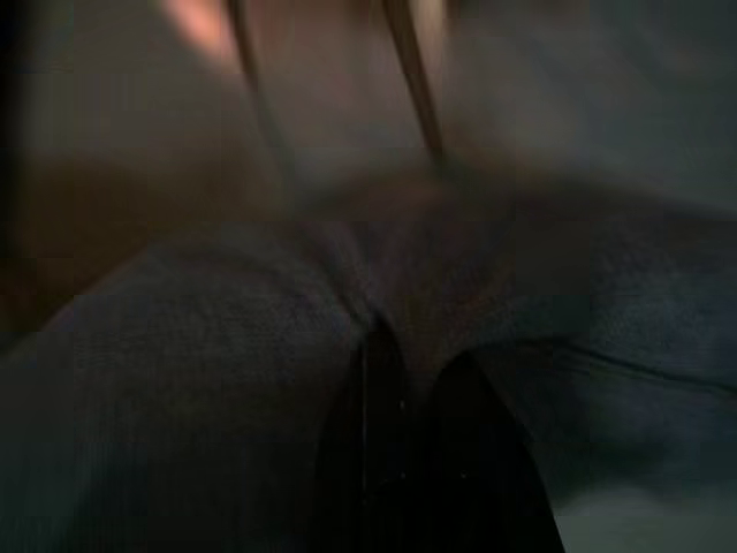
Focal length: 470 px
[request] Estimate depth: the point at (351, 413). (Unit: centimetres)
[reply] ~7.5 cm
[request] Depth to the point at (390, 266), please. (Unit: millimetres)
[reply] ~105 mm
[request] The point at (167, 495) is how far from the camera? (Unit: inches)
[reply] ~3.5 in
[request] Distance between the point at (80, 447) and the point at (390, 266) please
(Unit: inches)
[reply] ~2.9 in
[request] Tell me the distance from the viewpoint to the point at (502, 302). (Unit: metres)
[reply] ~0.090 m
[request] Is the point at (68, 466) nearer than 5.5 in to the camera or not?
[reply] yep
